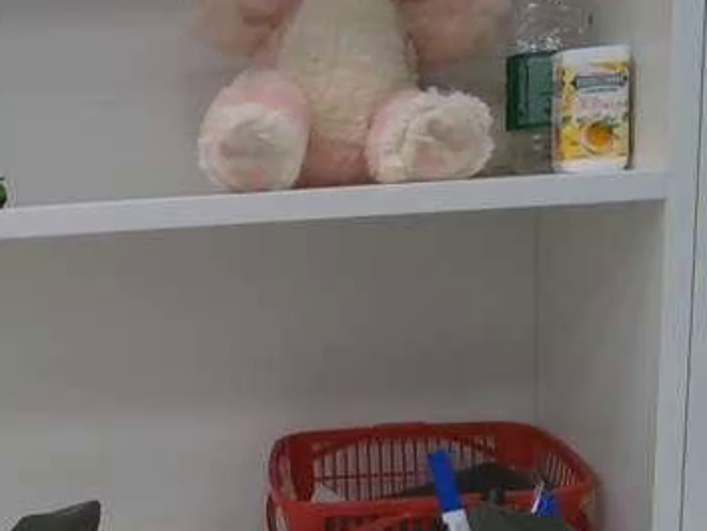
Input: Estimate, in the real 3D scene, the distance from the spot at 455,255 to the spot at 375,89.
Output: around 219 millimeters
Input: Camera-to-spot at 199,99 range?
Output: around 709 millimeters
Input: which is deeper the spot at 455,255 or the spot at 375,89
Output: the spot at 455,255
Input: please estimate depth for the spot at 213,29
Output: around 602 millimeters
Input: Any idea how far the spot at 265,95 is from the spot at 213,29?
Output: around 111 millimeters
